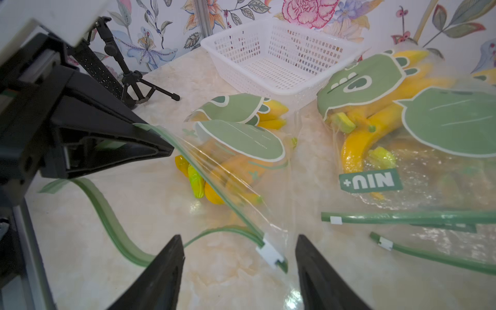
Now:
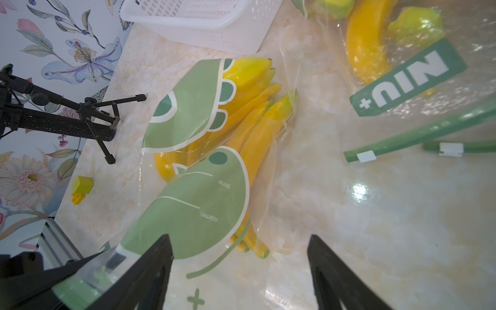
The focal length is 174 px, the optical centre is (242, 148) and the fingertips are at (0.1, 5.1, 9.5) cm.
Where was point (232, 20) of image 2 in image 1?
[281, 94]
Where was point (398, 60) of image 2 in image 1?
[370, 170]
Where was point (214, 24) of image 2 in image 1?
[270, 88]
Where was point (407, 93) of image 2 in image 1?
[371, 188]
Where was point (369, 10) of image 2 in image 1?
[361, 137]
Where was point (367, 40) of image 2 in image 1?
[356, 151]
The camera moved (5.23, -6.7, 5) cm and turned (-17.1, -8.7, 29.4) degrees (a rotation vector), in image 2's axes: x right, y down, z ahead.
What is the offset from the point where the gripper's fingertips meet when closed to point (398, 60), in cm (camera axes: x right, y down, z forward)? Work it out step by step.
Match in image 1: (370, 170)
Lens distortion: small, but non-square pixels can throw off triangulation
Depth: about 15.9 cm
Right of the camera: about 14.4 cm
Down from the camera: about -7.5 cm
Offset = (right, down, depth) - fingertips = (14.4, -7.5, 15.9) - (0.1, 5.1, 9.5) = (14.3, -12.6, 6.4) cm
Between the fingers? no
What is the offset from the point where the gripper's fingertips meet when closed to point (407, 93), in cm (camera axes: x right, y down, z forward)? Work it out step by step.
Match in image 1: (371, 188)
Lens distortion: small, but non-square pixels can throw off triangulation
Depth: about 13.7 cm
Right of the camera: about 13.1 cm
Down from the camera: about -4.1 cm
Offset = (right, down, depth) - fingertips = (13.1, -4.1, 13.7) - (0.1, 5.1, 9.5) = (13.0, -9.2, 4.2) cm
Between the fingers? no
